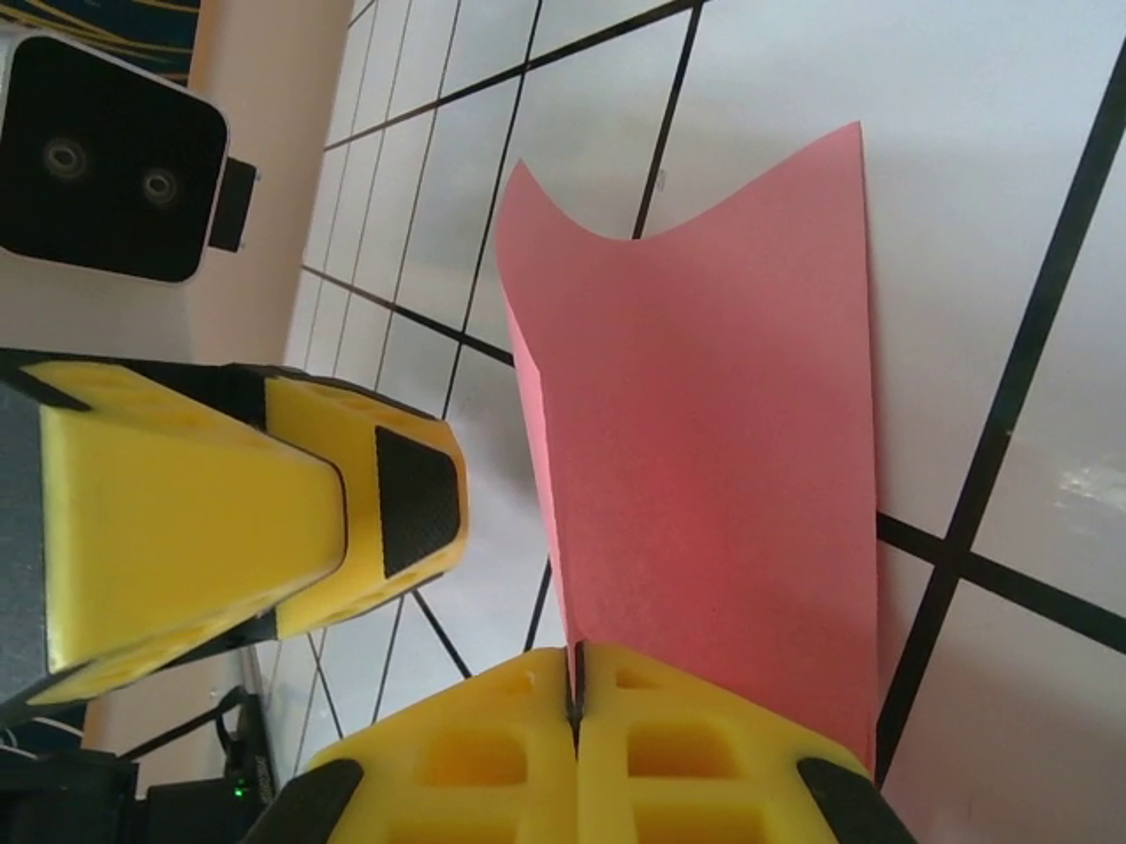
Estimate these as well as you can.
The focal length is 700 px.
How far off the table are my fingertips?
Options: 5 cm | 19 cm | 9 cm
5 cm
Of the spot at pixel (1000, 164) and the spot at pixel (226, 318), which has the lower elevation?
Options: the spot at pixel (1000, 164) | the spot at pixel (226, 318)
the spot at pixel (1000, 164)
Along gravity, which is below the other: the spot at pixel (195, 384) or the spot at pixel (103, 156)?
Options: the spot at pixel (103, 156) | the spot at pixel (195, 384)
the spot at pixel (195, 384)
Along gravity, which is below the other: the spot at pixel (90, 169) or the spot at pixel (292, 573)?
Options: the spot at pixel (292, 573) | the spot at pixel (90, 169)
the spot at pixel (292, 573)
